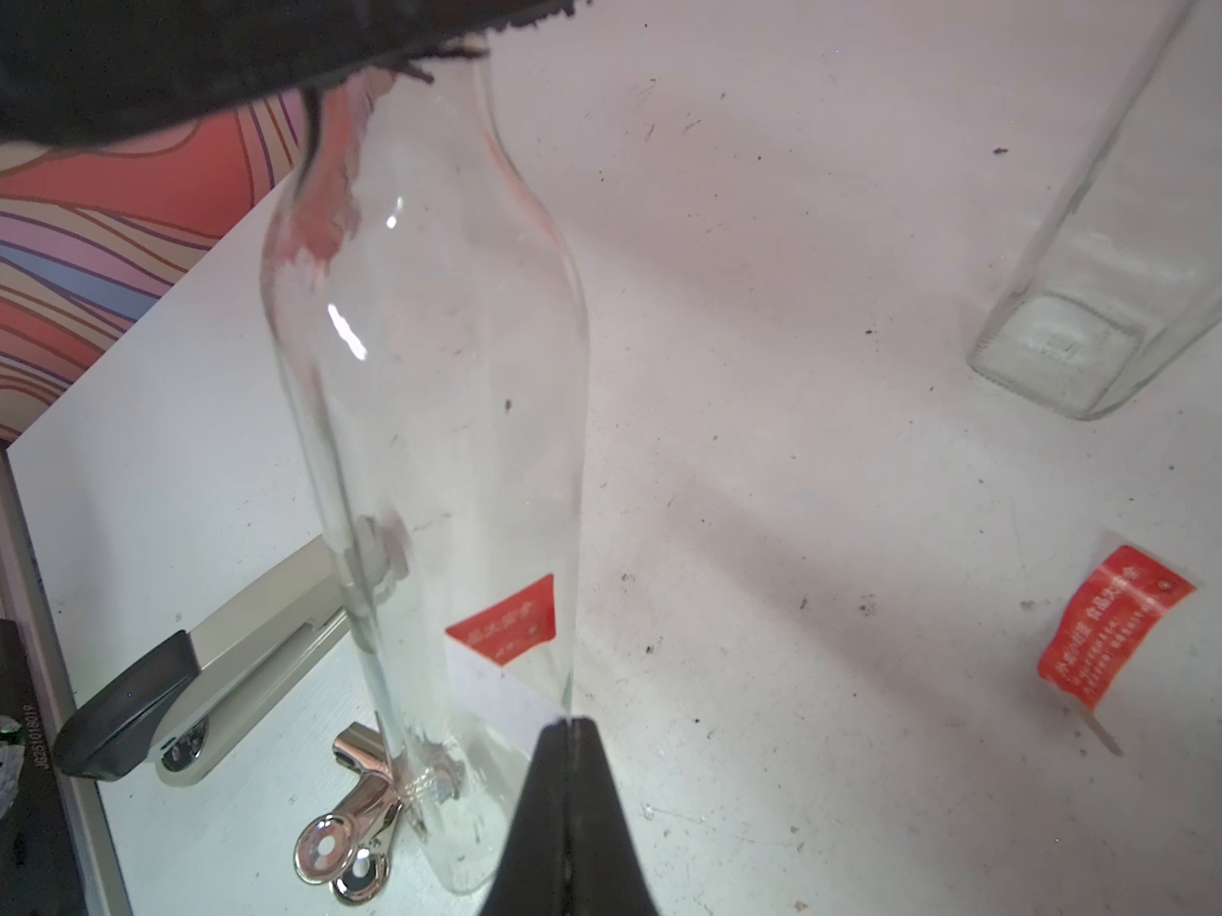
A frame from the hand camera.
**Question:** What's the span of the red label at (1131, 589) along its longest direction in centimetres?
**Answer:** 5.3cm or so.

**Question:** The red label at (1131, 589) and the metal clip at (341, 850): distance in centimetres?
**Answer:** Straight line: 30.3cm.

